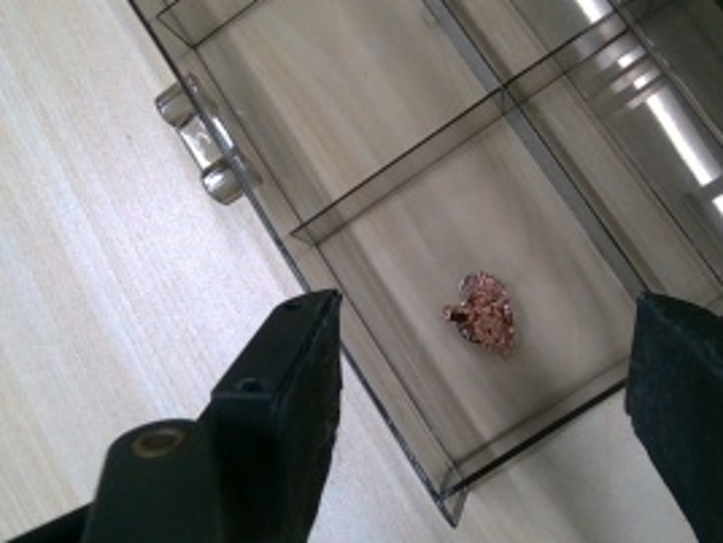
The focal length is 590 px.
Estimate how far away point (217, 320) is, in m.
0.167
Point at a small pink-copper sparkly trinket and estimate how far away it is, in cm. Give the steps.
Position in the image: (484, 309)
Endpoints: (462, 296), (516, 332)
Size in pixels = √((516 - 462)² + (332 - 296)²) = 65 px
True size ≈ 1.7 cm
Distance from the camera = focal length · true size / size in pixels = 590 · 1.7 / 65 = 15.4 cm
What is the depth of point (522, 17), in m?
0.166
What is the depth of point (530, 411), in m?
0.157
